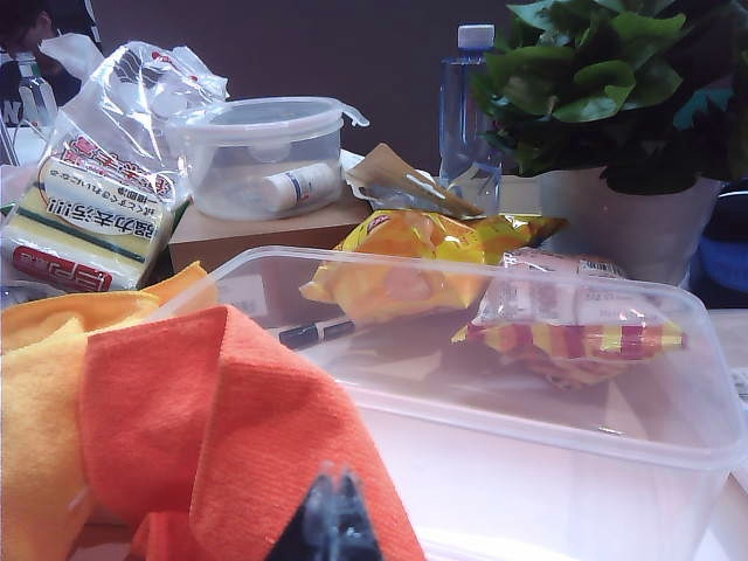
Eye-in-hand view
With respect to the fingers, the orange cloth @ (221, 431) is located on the left.
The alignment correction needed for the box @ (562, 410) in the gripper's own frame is 12.5 cm right and 17.7 cm down.
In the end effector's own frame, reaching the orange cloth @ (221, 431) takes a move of 4.5 cm left, 5.3 cm down and 6.0 cm forward.
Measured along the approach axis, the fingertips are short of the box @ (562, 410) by 19.6 cm.
